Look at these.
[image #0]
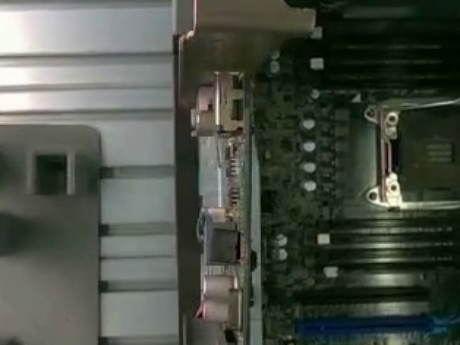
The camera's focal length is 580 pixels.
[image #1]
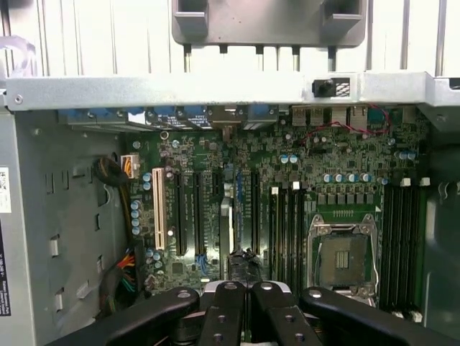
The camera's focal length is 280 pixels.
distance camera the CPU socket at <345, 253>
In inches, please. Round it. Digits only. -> 12
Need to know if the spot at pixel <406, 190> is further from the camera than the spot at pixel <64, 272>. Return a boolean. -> true
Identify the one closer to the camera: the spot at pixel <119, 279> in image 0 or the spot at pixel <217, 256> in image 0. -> spot at pixel <217, 256> in image 0
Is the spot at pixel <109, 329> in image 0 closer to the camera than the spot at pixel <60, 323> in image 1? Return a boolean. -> false
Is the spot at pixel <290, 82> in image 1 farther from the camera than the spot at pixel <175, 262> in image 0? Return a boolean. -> false
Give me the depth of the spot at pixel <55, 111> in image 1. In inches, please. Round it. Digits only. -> 7
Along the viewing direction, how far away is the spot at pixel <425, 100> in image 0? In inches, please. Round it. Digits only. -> 16
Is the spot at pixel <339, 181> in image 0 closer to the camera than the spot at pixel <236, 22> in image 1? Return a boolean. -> false
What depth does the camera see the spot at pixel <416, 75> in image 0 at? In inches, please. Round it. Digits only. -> 16
